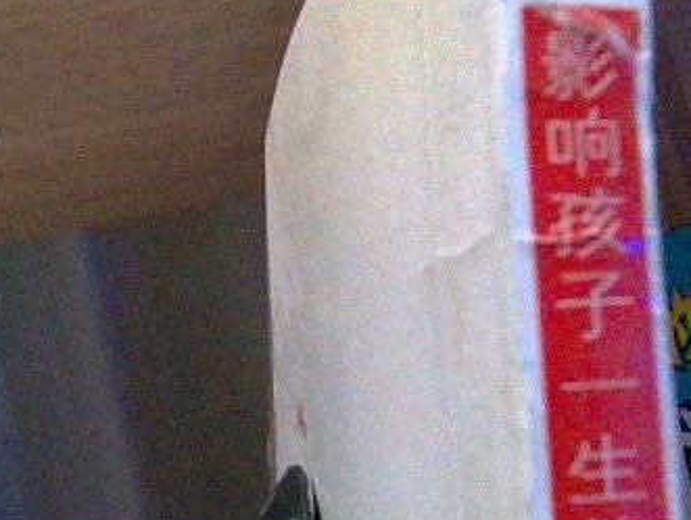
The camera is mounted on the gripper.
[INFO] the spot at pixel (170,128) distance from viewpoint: 11 inches
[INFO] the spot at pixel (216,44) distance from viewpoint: 8 inches
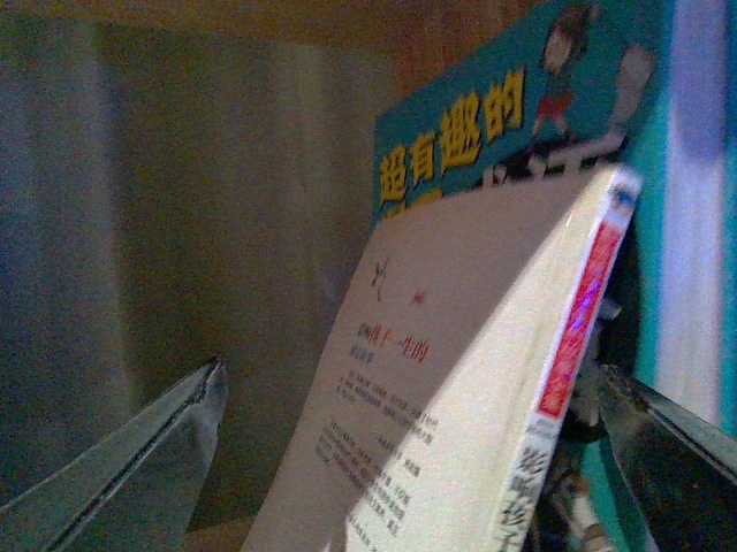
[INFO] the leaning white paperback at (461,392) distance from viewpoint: 5 inches
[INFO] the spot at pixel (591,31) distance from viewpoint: 5 inches
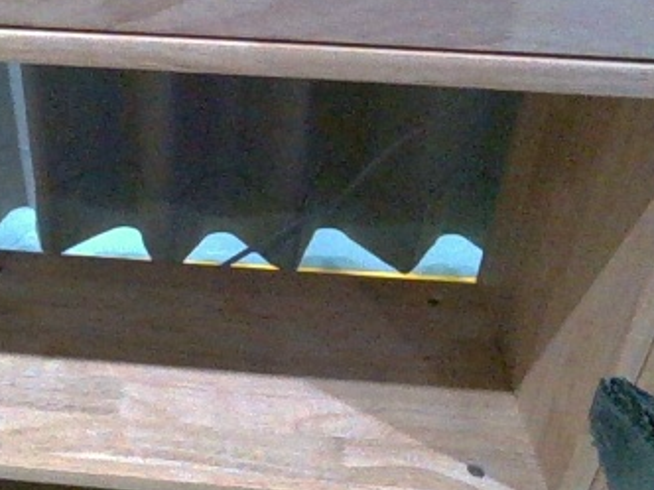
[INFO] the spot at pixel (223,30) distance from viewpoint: 16 inches
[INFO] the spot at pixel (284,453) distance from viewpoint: 26 inches
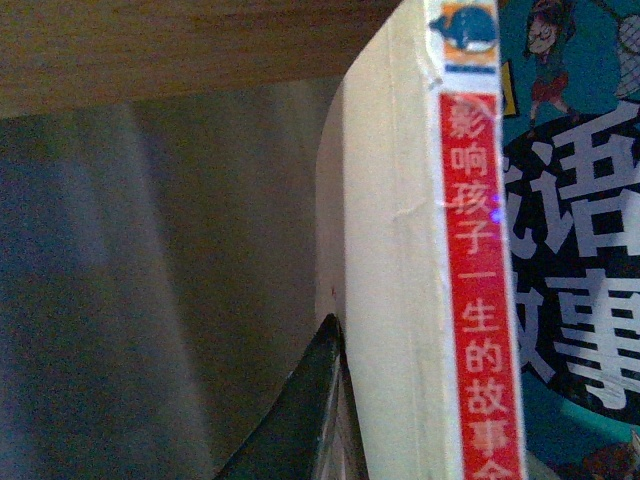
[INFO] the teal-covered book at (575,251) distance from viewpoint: 5 inches
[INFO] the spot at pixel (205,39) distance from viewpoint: 9 inches
